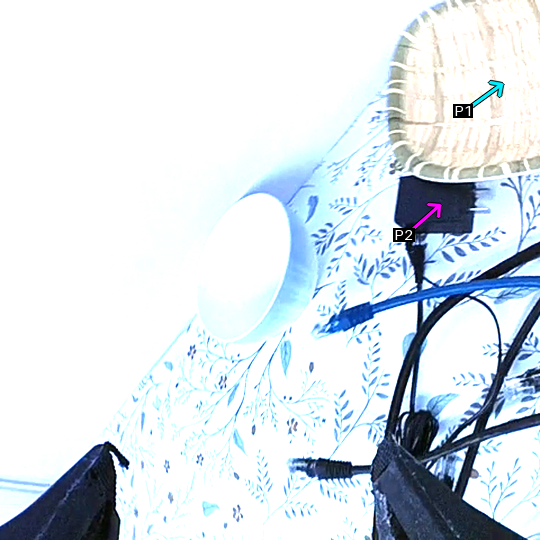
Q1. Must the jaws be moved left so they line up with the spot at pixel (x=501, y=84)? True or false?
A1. false

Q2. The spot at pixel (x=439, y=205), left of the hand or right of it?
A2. right

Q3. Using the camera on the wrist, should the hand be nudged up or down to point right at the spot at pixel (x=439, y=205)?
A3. up

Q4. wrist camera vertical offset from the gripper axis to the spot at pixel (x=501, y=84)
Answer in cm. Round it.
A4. up 12

